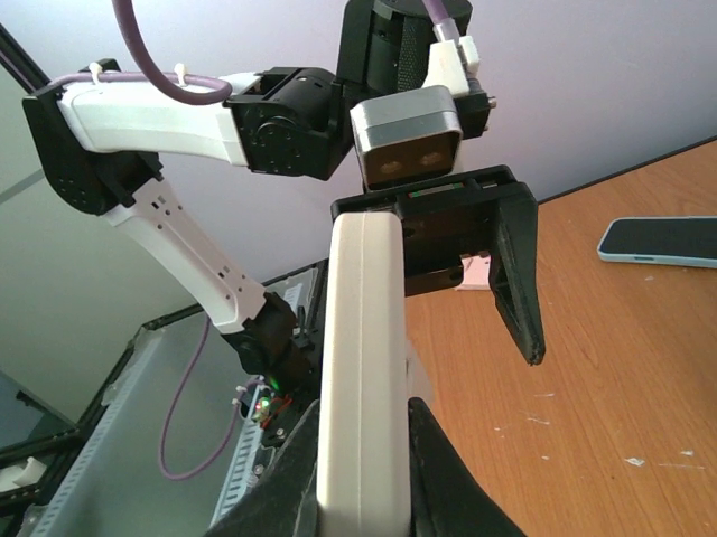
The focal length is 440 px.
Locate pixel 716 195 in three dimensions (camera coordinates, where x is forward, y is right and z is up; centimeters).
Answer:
(53.5, 44.2, 8.8)

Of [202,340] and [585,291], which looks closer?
[585,291]

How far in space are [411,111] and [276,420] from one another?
50.6cm

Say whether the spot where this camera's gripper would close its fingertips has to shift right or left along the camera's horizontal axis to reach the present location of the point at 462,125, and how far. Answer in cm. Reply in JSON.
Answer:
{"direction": "right", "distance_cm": 4.3}

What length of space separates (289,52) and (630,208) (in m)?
0.53

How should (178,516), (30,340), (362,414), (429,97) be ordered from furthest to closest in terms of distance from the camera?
(30,340)
(178,516)
(429,97)
(362,414)

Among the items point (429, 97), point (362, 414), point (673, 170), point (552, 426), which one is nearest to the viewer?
point (362, 414)

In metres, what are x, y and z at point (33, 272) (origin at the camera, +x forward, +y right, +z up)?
(1.071, -0.803, -0.015)

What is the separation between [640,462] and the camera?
361 mm

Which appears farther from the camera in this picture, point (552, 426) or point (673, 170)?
point (673, 170)

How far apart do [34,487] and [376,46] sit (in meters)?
0.89

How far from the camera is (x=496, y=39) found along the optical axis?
628 mm

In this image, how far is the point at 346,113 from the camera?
0.965 ft

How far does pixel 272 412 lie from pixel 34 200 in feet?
2.53

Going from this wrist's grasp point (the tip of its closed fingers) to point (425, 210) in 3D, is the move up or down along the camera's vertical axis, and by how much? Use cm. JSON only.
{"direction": "up", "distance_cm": 6.1}

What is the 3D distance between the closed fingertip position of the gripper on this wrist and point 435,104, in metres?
0.13

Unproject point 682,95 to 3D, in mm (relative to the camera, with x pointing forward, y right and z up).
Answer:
(656, 491, 259)

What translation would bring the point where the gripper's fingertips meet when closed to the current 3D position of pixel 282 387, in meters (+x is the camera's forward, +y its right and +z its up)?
(0.504, -0.104, -0.134)

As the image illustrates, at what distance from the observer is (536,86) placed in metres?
0.66

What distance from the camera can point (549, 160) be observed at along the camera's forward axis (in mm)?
729

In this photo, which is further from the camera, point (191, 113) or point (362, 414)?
point (191, 113)

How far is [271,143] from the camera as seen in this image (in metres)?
0.31

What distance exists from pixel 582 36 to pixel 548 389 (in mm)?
502

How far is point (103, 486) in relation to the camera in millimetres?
678

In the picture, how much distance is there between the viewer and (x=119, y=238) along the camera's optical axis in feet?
3.22

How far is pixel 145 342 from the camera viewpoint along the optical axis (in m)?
1.00

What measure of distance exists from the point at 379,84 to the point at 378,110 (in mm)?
97
